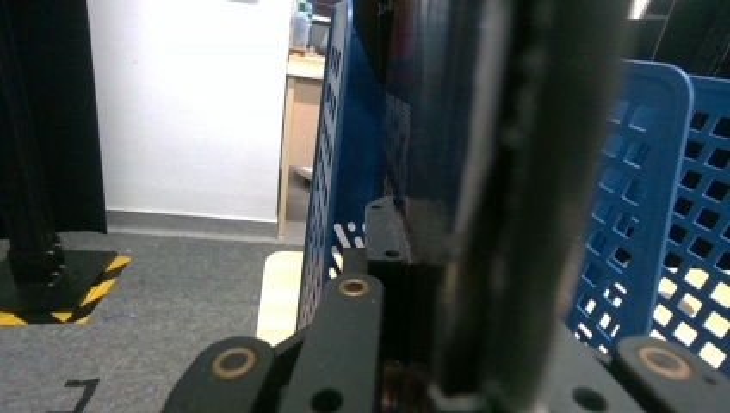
Between the point at (121, 315) and the point at (133, 219), which is at greater depth? Reply in plain English. -> As for the point at (121, 315) and the point at (133, 219), the farther away is the point at (133, 219).
Please tell me the depth of the point at (348, 233) as seen from the camera. Reply in plain English. -> The point at (348, 233) appears at a camera distance of 26.9 centimetres.
How far off is the point at (698, 131) from whoever took this picture? Reply in plain English. -> The distance between the lens and the point at (698, 131) is 24.7 centimetres.
Which is the closer of the two, the point at (24, 186) or the point at (288, 226)? Reply in plain English. -> Between the point at (24, 186) and the point at (288, 226), the one closer to the camera is the point at (24, 186).
